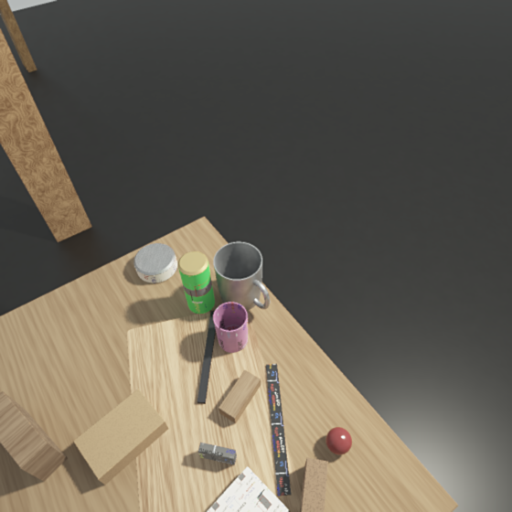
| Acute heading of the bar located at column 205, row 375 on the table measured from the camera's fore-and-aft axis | 5 deg |
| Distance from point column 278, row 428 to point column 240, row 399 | 7.6 cm |
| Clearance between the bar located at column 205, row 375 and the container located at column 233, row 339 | 0.7 cm |
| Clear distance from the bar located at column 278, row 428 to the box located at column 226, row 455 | 5.8 cm |
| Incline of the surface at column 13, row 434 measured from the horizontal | 0 deg |
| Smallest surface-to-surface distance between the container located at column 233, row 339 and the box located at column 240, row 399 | 4.7 cm |
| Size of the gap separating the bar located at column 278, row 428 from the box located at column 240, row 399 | 1.2 cm |
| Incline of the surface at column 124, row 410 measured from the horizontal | 0 deg |
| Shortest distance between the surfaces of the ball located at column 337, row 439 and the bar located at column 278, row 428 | 6.3 cm |
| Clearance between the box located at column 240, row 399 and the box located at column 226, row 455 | 4.7 cm |
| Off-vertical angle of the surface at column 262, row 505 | 90 deg |
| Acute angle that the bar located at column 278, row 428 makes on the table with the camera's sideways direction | 86 deg |
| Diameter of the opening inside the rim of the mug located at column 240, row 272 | 8.5 cm |
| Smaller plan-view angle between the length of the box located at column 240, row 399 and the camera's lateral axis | 58 deg |
